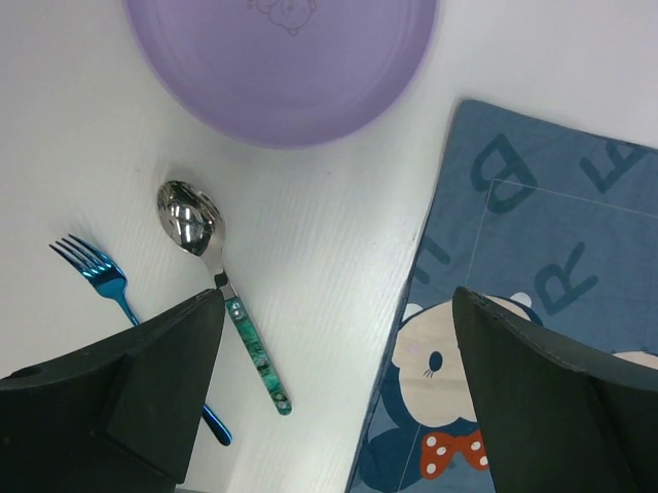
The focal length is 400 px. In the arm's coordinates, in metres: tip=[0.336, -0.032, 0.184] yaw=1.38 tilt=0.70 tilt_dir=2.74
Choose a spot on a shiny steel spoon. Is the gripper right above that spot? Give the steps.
Shiny steel spoon: pixel (190, 218)
Spot straight below the gripper: (302, 232)
Offset right in the image ≈ -0.078 m
Offset up in the image ≈ 0.017 m
Image right, in the arm's axes = (cos(yaw), sin(yaw)) = (cos(1.38), sin(1.38)) = (0.190, 0.982)
Image up, in the arm's axes = (-sin(yaw), cos(yaw)) = (-0.982, 0.190)
Move = offset right × image right + offset up × image up = -0.078 × (0.190, 0.982) + 0.017 × (-0.982, 0.190) = (-0.032, -0.073) m
Target = tip + move = (0.336, -0.032) + (-0.032, -0.073) = (0.304, -0.105) m
Length of the move = √((-0.032)² + (-0.073)²) = 0.080 m
Lined up (within 0.02 m)? 0.080 ≥ 0.02, so no
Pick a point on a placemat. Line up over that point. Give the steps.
Placemat: pixel (542, 223)
Spot straight below the gripper: (302, 232)
Offset right in the image ≈ 0.201 m
Offset up in the image ≈ 0.001 m
Image right, in the arm's axes = (cos(yaw), sin(yaw)) = (cos(1.38), sin(1.38)) = (0.190, 0.982)
Image up, in the arm's axes = (-sin(yaw), cos(yaw)) = (-0.982, 0.190)
Move = offset right × image right + offset up × image up = 0.201 × (0.190, 0.982) + 0.001 × (-0.982, 0.190) = (0.037, 0.198) m
Target = tip + move = (0.336, -0.032) + (0.037, 0.198) = (0.373, 0.166) m
Length of the move = √(0.037² + 0.198²) = 0.201 m
Lined up already (within 0.02 m)? 0.201 ≥ 0.02, so no
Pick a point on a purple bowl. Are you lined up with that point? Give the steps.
Purple bowl: pixel (275, 72)
Spot straight below the gripper: (302, 232)
Offset right in the image ≈ -0.016 m
Offset up in the image ≈ 0.116 m
Image right, in the arm's axes = (cos(yaw), sin(yaw)) = (cos(1.38), sin(1.38)) = (0.190, 0.982)
Image up, in the arm's axes = (-sin(yaw), cos(yaw)) = (-0.982, 0.190)
Move = offset right × image right + offset up × image up = -0.016 × (0.190, 0.982) + 0.116 × (-0.982, 0.190) = (-0.117, 0.006) m
Target = tip + move = (0.336, -0.032) + (-0.117, 0.006) = (0.219, -0.026) m
Length of the move = √((-0.117)² + 0.006²) = 0.117 m
Lined up (within 0.02 m)? 0.117 ≥ 0.02, so no
